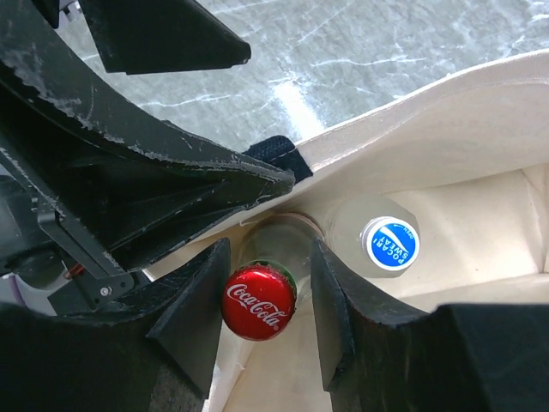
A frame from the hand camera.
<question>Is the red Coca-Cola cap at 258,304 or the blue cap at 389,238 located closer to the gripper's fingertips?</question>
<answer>the red Coca-Cola cap</answer>
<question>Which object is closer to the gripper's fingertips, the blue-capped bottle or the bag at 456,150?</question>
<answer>the blue-capped bottle</answer>
